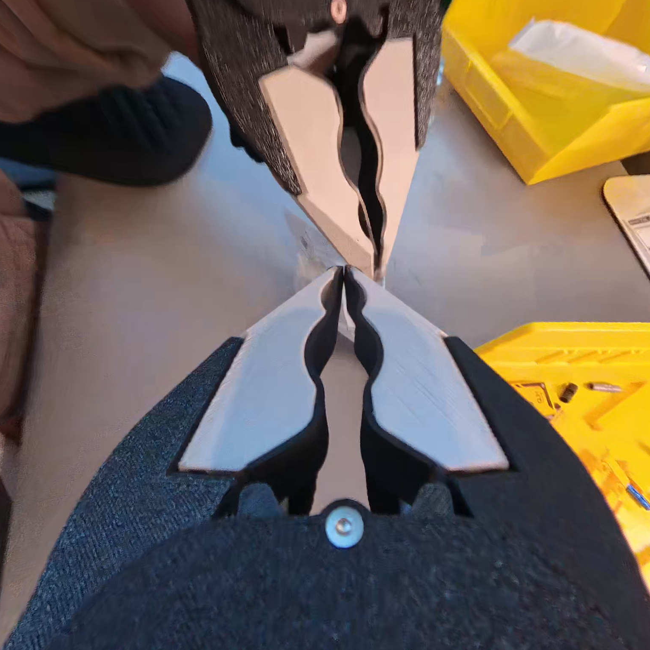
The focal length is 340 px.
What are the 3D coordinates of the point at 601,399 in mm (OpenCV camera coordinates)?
(222, 58, 262)

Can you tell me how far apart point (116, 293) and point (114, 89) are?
0.628 feet

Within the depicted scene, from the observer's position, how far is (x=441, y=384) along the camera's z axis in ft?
0.26

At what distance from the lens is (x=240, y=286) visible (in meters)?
0.27

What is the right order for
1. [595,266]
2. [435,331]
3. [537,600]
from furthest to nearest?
[595,266] → [435,331] → [537,600]

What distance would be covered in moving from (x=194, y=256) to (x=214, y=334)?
0.225 feet

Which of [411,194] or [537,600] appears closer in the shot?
[537,600]

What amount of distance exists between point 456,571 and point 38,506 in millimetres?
256

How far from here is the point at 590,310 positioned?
295mm

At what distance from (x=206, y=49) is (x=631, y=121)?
1.192ft

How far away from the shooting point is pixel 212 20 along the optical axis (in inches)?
3.88

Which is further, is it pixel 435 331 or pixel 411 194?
pixel 411 194

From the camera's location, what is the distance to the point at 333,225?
0.15 meters

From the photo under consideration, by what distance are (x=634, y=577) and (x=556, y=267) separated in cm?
32.6

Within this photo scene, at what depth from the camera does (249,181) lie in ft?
1.01

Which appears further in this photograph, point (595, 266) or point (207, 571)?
point (595, 266)

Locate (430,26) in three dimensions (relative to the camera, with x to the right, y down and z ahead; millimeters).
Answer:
(40, -114, 120)

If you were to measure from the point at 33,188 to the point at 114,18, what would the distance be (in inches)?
8.25

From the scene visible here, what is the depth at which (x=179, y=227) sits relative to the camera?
0.29m

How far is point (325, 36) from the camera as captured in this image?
0.405 ft

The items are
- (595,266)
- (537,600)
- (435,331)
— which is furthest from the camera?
(595,266)

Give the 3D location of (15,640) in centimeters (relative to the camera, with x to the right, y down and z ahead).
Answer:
(-3.9, 4.0, 5.0)

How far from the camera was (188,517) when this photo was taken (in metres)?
0.06
